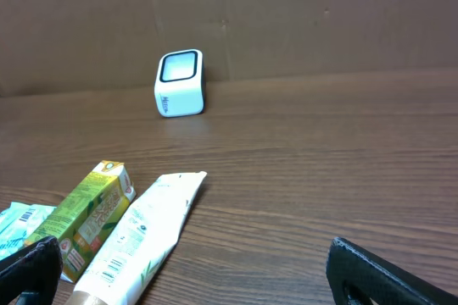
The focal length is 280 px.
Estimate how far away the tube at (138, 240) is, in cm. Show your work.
True size ≈ 5.9 cm
Edge pixels: (117, 225), (165, 259)
Size in pixels = √((165 − 117)² + (259 − 225)²) = 59 px
Depth = focal length × true size / size in pixels = 280 × 5.9 / 59 = 28.0 cm
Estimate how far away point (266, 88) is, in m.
0.561
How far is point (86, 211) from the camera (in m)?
0.292
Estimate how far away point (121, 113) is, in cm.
60.6
